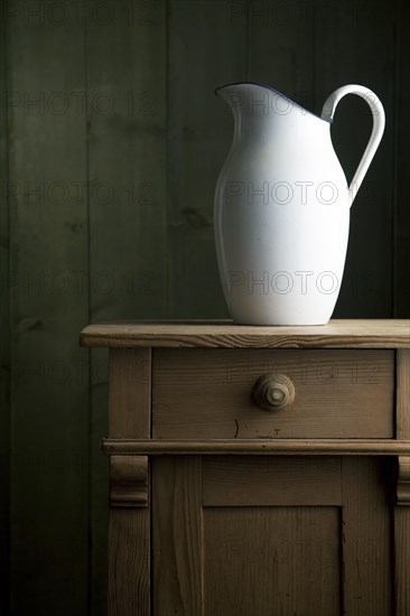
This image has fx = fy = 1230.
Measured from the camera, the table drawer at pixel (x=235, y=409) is 5.1ft away.
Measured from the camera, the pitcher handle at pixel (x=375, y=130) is 5.5ft away.
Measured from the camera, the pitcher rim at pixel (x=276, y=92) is 5.3ft away.
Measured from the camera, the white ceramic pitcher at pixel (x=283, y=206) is 5.3ft away.
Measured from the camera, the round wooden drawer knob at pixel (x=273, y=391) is 5.0ft away.
